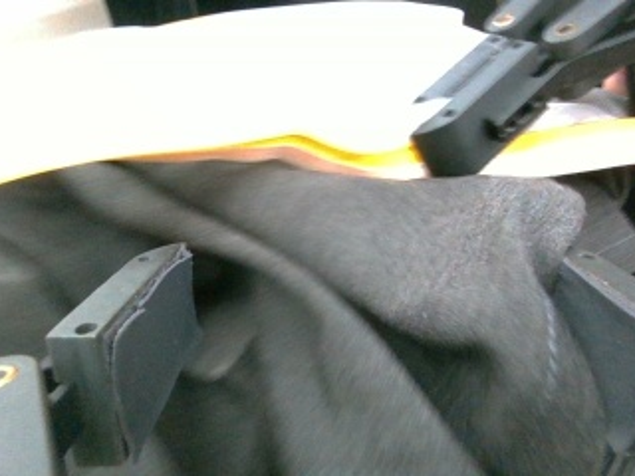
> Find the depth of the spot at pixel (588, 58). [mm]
Roughly 118 millimeters from the viewpoint.
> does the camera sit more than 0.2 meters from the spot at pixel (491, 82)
No.
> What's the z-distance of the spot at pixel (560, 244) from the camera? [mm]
That's 89 millimeters.
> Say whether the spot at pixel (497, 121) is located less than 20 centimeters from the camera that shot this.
Yes.
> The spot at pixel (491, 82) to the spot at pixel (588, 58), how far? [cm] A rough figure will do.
About 3 centimeters, straight-line.
